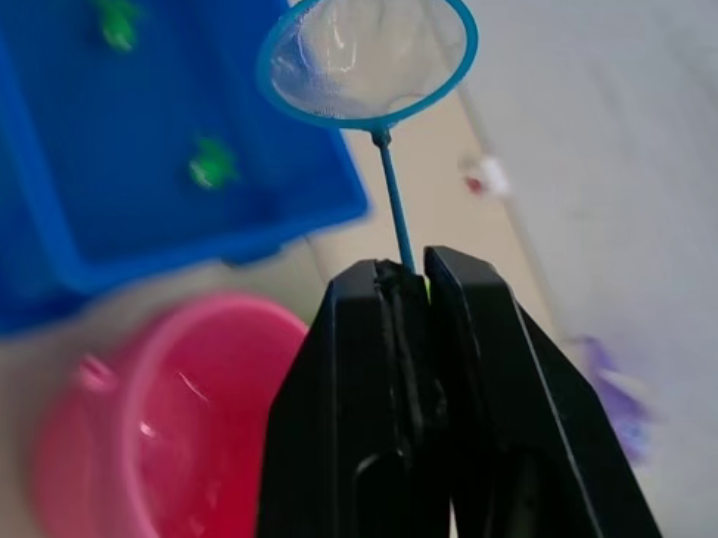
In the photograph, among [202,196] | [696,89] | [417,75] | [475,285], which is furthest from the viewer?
[696,89]

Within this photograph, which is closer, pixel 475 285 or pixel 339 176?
pixel 475 285

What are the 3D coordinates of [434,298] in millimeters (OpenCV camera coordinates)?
(10, 4, 81)

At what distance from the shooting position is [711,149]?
0.62m

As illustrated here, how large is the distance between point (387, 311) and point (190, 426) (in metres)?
0.24

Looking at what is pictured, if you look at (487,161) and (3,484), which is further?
(487,161)

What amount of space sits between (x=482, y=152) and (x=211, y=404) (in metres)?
0.54

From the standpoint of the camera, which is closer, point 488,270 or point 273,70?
point 488,270

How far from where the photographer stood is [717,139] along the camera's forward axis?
612mm

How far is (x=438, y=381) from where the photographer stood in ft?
0.23

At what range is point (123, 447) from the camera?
0.19m

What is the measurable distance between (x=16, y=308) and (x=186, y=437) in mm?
97

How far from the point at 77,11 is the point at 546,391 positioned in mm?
353

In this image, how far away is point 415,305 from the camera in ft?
0.26

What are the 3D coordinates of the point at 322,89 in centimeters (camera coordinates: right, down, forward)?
(-1.2, -6.0, 19.3)

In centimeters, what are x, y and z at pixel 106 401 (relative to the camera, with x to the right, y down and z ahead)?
(-8.8, 4.6, 20.5)

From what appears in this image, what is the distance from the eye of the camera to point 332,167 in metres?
0.35

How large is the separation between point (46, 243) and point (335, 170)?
183 mm

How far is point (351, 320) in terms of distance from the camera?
0.232 ft

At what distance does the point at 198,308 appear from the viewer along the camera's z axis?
0.738 feet

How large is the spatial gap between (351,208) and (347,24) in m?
0.14

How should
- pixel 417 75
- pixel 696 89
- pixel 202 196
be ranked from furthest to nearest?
pixel 696 89 → pixel 202 196 → pixel 417 75

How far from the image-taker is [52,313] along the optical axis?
264mm
